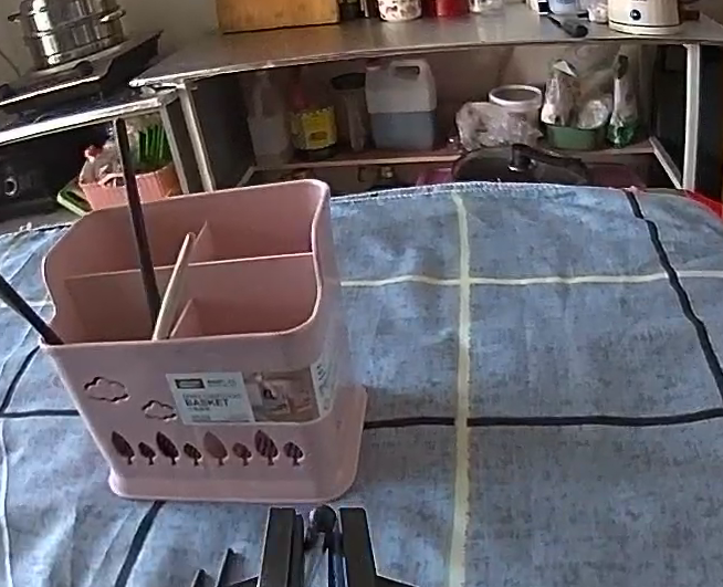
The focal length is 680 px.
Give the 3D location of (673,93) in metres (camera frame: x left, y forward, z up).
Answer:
(-0.719, 1.404, 0.470)

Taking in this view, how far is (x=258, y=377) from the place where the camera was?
313 mm

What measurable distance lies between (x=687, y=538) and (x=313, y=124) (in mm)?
1482

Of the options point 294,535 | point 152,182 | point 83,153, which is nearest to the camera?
point 294,535

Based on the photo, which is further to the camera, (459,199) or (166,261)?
(459,199)

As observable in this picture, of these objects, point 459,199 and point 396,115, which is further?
point 396,115

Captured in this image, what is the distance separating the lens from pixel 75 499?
1.197ft

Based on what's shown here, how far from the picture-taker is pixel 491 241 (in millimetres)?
558

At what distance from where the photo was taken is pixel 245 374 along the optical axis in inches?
12.26

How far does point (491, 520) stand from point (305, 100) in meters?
1.447

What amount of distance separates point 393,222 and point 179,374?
1.069 feet

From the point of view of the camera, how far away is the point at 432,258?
0.547m

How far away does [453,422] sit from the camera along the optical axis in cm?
38.6

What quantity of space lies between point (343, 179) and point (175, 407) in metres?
1.479

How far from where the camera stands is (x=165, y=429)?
1.119 feet

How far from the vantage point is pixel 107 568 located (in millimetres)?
323

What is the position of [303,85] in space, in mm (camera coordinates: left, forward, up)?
(135, 1611, 510)

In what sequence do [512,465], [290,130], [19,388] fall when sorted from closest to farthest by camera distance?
[512,465], [19,388], [290,130]

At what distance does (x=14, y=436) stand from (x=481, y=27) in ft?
3.966

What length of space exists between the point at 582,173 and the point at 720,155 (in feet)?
1.068

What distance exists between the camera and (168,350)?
0.307 metres

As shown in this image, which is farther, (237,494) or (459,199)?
(459,199)

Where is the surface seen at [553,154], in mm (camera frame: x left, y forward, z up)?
(-421, 1434, 309)
